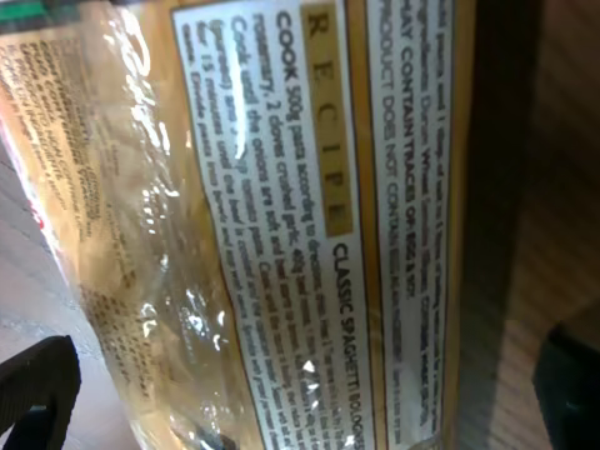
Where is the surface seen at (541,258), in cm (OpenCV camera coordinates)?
(5.2, 0.7, 8.5)

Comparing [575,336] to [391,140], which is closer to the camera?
[391,140]

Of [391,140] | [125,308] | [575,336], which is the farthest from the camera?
[575,336]

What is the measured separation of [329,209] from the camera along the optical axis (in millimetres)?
50

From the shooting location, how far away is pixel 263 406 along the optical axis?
2.62 inches

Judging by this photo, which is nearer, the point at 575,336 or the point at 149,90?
the point at 149,90

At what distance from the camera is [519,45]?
2.68 inches

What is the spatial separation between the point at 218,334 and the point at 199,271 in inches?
0.43

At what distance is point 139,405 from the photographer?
0.084 m

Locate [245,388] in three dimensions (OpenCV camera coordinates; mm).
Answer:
(-9, 26, 66)

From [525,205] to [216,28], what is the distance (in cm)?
6.9

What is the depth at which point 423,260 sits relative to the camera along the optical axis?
0.188 ft

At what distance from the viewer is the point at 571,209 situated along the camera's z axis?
79mm

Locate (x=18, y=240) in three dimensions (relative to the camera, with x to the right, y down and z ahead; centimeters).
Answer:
(-7.9, 0.4, 11.6)

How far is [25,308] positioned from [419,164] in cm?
13.3

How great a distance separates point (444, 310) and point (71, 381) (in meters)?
0.086

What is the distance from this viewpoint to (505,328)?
0.312 ft

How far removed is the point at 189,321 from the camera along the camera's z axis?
64 millimetres

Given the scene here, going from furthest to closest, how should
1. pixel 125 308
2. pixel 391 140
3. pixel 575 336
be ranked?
pixel 575 336 → pixel 125 308 → pixel 391 140

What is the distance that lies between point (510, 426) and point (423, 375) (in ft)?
0.212

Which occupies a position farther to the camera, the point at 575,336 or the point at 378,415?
the point at 575,336

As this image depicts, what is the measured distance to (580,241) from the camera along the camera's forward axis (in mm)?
81

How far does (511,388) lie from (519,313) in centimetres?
2.5
